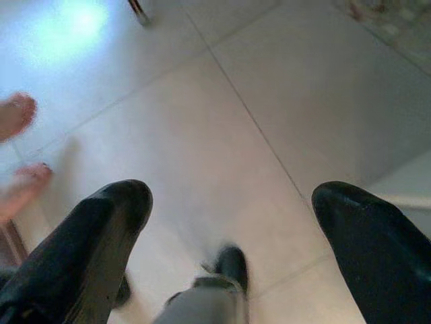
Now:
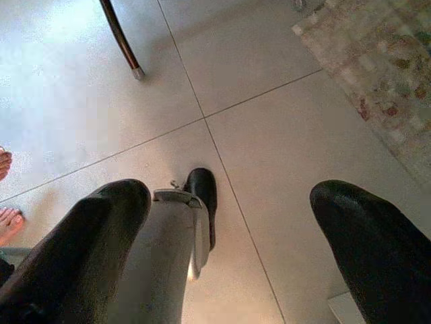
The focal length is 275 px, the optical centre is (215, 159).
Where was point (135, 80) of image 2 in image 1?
[140, 25]
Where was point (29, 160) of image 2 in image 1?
[51, 116]
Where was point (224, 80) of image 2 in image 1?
[219, 13]
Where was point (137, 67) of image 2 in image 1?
[141, 11]
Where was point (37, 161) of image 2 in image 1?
[58, 116]
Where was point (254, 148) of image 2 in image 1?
[256, 65]
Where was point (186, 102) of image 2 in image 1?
[188, 38]
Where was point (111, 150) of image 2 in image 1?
[126, 92]
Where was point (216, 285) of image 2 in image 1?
[243, 199]
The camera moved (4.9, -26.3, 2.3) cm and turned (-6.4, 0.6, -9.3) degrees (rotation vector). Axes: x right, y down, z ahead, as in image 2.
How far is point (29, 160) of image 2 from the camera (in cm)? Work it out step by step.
In image 1: (51, 116)
Lens distortion: small
With the camera's turn undone = (51, 116) rotated by (6.4, -0.6, 9.3) degrees = (54, 56)
Disparity in y = 56 - 160 = -104 px
Pixels from centre = 56 - 159 = -103 px
Depth = (focal length · move down - pixels from centre · move ahead) / disparity = (275 · (-26.3) - (-103) · 2.3) / (-104) = (-7232.5 - (-236.9)) / (-104) = -6995.6 / (-104) = 67.3 cm
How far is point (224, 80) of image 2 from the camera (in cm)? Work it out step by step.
In image 1: (219, 13)
Lens distortion: small
With the camera's turn undone = (219, 13) rotated by (6.4, -0.6, 9.3) degrees = (244, -26)
Disparity in y = -26 - 80 = -106 px
Pixels from centre = -26 - 159 = -185 px
Depth = (focal length · move down - pixels from centre · move ahead) / disparity = (275 · (-26.3) - (-185) · 2.3) / (-106) = (-7232.5 - (-425.5)) / (-106) = -6807 / (-106) = 64.2 cm
